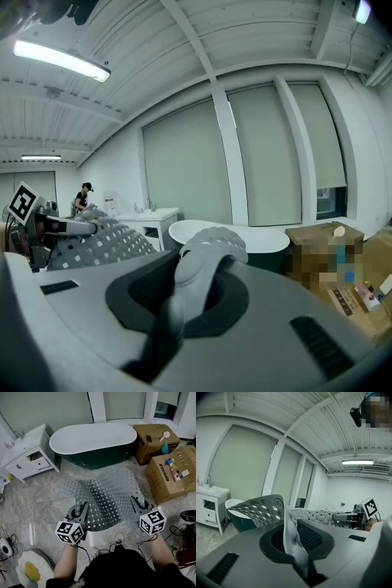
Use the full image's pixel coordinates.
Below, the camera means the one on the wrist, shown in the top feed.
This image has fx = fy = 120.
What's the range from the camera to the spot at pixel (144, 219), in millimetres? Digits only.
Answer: 1459
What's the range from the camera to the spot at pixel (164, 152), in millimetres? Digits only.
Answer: 1957
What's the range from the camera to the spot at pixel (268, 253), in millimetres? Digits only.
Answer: 814
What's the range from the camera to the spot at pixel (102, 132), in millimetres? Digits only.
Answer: 2120
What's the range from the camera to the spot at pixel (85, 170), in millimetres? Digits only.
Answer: 3086
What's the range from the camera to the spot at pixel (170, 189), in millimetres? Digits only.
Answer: 1985
